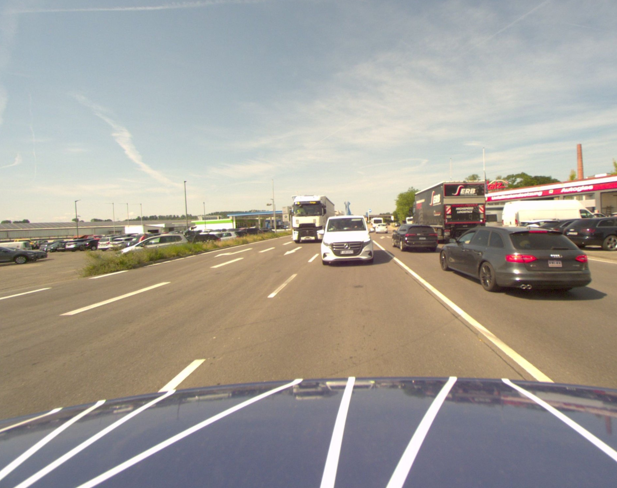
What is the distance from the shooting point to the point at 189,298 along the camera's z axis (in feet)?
25.7

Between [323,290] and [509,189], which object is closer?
[323,290]

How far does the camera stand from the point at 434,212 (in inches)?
736

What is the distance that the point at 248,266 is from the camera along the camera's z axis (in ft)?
42.9

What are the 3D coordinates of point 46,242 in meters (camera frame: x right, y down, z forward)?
(-47.43, -0.53, 63.45)

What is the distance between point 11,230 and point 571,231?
101 metres

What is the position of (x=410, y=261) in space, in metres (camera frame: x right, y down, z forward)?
(4.22, 0.74, 11.78)

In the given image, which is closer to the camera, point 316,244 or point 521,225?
point 521,225

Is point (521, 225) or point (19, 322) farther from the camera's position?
point (521, 225)

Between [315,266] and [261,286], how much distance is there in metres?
3.51

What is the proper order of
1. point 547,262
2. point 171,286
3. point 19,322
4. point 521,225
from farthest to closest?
point 521,225 → point 171,286 → point 19,322 → point 547,262

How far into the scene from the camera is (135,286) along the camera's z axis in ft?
33.0

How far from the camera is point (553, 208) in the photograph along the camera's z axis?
17.9 metres

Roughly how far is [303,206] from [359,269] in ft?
50.0

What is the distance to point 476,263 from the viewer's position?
20.9ft

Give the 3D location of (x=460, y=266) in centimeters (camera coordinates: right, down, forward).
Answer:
(397, 59, 730)

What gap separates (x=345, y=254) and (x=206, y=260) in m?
8.47

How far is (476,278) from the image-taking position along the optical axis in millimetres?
6384

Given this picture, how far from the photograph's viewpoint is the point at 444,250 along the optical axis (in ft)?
52.5

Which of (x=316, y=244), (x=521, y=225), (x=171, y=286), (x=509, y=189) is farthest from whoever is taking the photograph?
(x=509, y=189)

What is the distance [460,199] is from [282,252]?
35.4 feet

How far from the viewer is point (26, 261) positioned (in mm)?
27055

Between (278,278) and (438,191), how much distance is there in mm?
12964
